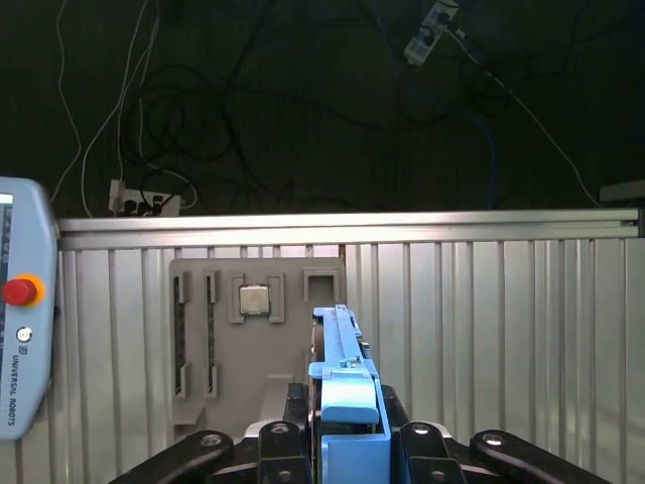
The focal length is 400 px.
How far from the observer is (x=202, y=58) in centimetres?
127.7

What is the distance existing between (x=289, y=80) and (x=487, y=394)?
1.12m

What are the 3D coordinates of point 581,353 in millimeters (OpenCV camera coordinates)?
(326, 134, 498)

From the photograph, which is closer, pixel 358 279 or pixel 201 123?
pixel 358 279

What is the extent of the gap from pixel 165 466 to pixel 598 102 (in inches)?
65.62

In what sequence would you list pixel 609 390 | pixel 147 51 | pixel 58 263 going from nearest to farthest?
pixel 58 263 → pixel 609 390 → pixel 147 51

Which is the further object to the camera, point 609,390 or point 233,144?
point 233,144

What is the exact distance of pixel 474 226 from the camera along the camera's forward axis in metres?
0.49

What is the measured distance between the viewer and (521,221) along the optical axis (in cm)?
49.0

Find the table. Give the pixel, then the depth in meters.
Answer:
[505, 332], 0.494 meters

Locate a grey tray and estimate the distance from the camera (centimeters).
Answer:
(263,353), 47.5 centimeters

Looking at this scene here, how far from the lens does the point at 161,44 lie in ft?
4.18

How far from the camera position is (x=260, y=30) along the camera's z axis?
1277 millimetres

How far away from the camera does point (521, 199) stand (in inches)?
52.88

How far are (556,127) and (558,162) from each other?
0.389ft

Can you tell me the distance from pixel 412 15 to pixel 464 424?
126.7 cm

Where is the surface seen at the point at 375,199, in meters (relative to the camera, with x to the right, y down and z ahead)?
(0.174, -0.159, 1.320)

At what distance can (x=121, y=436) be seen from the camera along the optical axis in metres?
0.48

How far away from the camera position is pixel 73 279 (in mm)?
473
